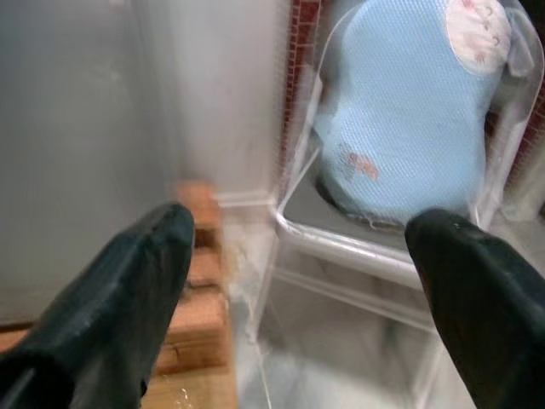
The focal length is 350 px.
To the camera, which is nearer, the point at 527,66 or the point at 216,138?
the point at 527,66

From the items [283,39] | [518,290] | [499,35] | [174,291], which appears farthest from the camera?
[283,39]

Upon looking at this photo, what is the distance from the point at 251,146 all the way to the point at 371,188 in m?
0.500

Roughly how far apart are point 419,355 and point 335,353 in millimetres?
215

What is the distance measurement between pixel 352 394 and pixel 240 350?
0.287m

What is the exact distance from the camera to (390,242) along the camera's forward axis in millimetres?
620

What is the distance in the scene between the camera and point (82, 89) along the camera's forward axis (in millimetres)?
405

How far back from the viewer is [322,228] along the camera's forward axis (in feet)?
2.119

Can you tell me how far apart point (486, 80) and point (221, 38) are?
592 millimetres

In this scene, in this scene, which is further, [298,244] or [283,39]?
[283,39]

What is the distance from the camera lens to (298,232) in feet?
2.096

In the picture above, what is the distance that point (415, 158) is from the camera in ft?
2.031

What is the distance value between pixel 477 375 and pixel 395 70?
65.0 centimetres

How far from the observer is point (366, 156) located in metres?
0.635

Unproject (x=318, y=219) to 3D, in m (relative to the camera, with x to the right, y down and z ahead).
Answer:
(0.091, 0.032, 0.666)

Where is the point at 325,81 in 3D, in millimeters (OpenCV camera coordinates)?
(119, -268, 755)

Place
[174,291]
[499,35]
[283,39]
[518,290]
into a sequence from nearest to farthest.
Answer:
1. [518,290]
2. [174,291]
3. [499,35]
4. [283,39]

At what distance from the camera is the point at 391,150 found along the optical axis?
0.627 metres

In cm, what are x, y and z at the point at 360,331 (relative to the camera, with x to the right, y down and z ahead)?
(23.7, 34.4, 91.5)

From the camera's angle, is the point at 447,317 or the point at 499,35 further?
the point at 499,35

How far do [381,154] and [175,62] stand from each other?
567mm

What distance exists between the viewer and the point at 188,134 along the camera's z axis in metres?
0.977

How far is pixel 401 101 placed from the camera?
62.8 cm
